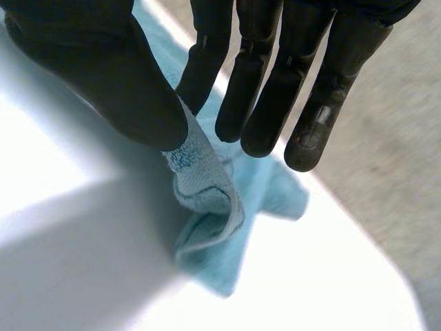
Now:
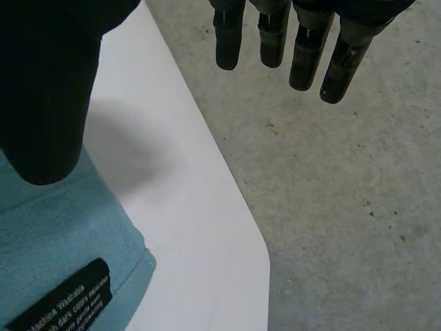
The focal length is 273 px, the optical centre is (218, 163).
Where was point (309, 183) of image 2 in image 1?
[432, 212]
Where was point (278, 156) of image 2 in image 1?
[391, 193]
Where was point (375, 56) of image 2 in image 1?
out of view
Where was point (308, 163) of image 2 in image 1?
[424, 193]
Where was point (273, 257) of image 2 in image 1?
[415, 289]
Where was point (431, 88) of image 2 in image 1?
out of view
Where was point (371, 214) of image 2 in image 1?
out of view
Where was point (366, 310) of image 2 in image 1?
out of view
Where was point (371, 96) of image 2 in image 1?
out of view
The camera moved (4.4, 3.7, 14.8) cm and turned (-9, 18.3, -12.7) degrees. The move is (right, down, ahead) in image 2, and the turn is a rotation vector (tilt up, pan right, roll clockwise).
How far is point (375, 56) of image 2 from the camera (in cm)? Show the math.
In image 1: out of view, so can't triangulate
Estimated depth ≈ 43.7 cm
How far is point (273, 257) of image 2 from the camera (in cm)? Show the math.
In image 1: (415, 289)
Lens distortion: small
Corrected for the turn = (415, 289) rotated by (9, -18.3, 12.7) degrees = (277, 251)
Parallax in y = 251 − 257 = -6 px, too small to triangulate
Estimated depth ≈ 56.8 cm
